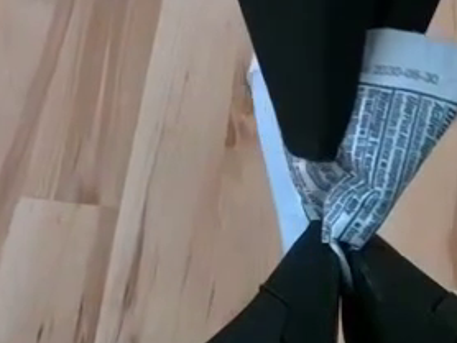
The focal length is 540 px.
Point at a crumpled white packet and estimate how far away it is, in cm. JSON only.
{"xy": [395, 127], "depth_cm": 9.2}
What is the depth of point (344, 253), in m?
0.090
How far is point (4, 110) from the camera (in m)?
0.250
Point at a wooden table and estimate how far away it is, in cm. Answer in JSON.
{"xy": [15, 158], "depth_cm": 24.2}
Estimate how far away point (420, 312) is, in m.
0.068
